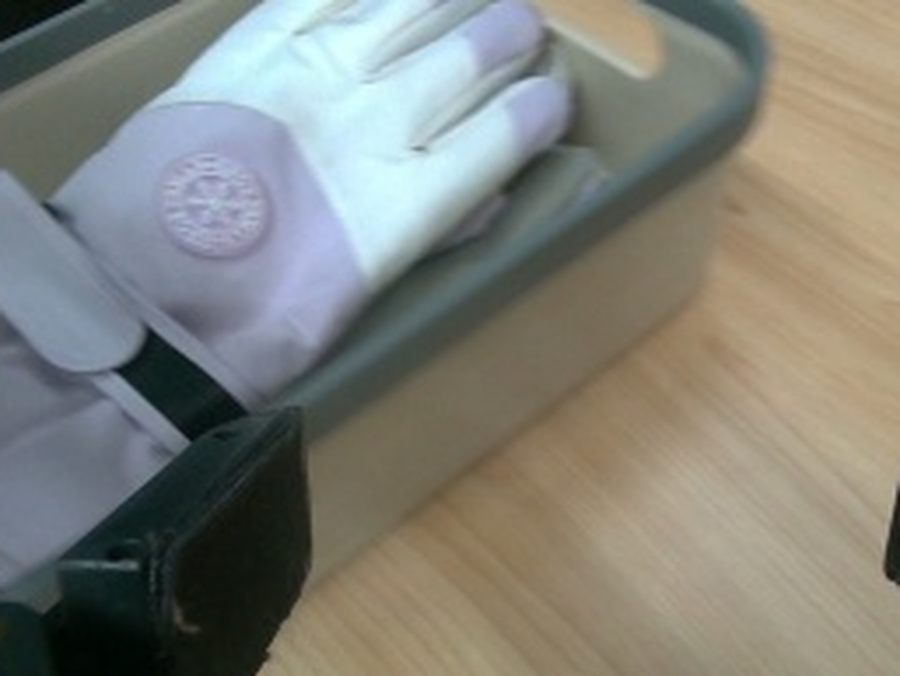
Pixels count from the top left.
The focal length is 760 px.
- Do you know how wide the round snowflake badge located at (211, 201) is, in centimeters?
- about 2.8 cm
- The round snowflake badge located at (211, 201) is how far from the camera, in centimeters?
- about 21.3 cm
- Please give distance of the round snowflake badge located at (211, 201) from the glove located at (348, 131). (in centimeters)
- about 4.6 cm
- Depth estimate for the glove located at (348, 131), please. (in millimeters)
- about 228 mm
